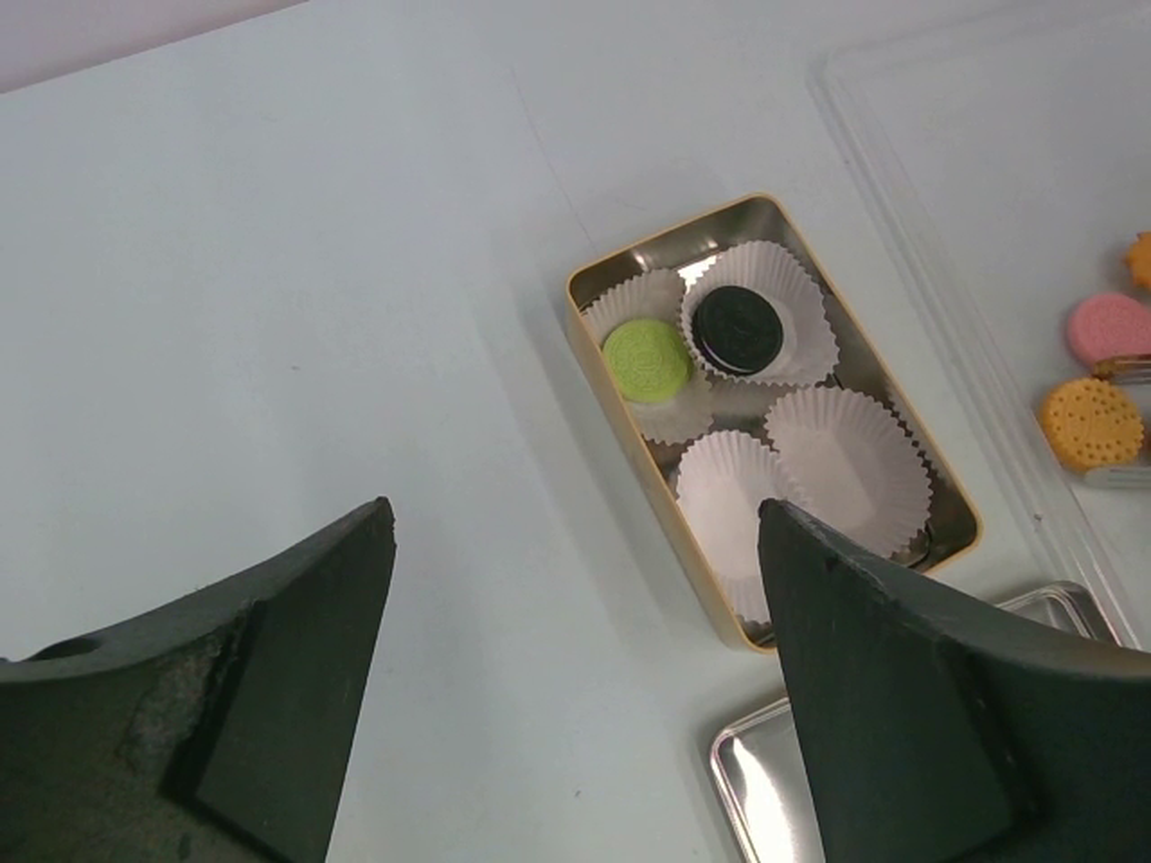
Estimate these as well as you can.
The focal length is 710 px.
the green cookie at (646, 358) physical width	3.9 cm
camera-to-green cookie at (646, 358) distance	35.4 cm
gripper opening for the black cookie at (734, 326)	4.6 cm
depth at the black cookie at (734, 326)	34.8 cm
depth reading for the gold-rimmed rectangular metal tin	34.8 cm
